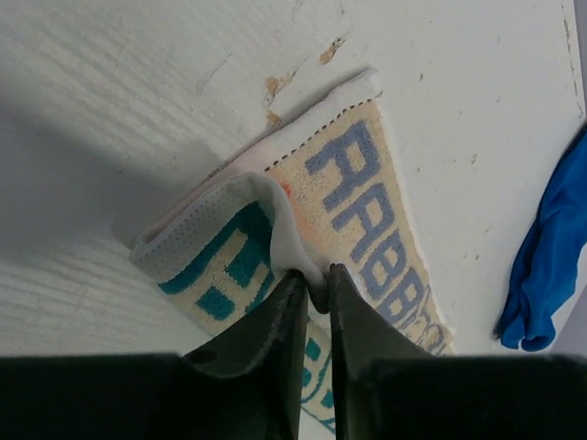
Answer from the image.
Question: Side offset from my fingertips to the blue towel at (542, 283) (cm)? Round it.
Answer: Maybe 22 centimeters to the right.

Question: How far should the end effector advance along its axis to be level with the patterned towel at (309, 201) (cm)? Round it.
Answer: 5 centimeters ahead.

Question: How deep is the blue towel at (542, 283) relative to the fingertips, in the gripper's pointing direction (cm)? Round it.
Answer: The blue towel at (542, 283) is 14 centimeters ahead.

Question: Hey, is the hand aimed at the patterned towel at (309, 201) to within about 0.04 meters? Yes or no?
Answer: yes

